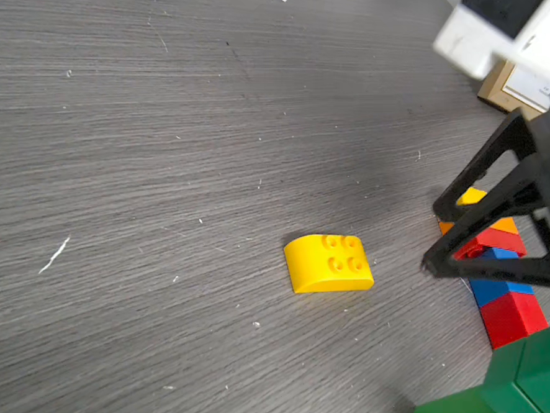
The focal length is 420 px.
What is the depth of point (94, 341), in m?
0.202
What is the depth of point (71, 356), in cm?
19.4
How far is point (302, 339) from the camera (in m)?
0.258
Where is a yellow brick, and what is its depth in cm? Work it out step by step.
Position in the image: (325, 258)
Opposite edges: (327, 234), (329, 291)
Size in the image = √((329 − 327)² + (291 − 234)²) = 57 px
True size ≈ 3.6 cm
Distance = focal length × true size ÷ size in the image = 420 × 3.6 ÷ 57 = 26.5 cm
